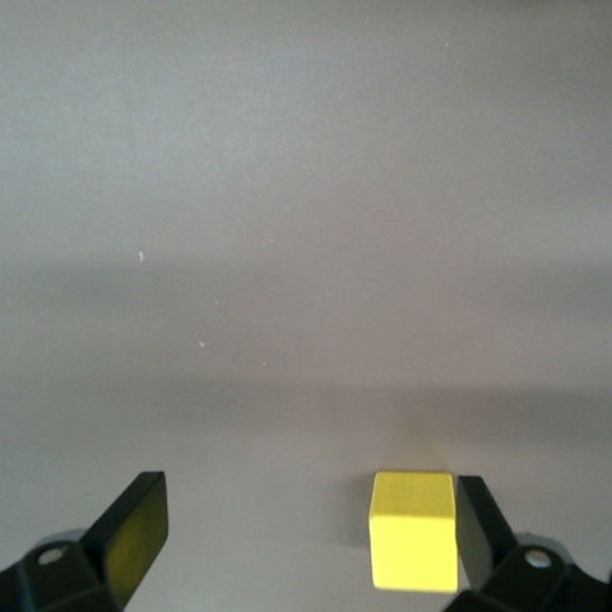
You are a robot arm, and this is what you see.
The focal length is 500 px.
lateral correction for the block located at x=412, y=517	right
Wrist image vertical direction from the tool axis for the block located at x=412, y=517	down
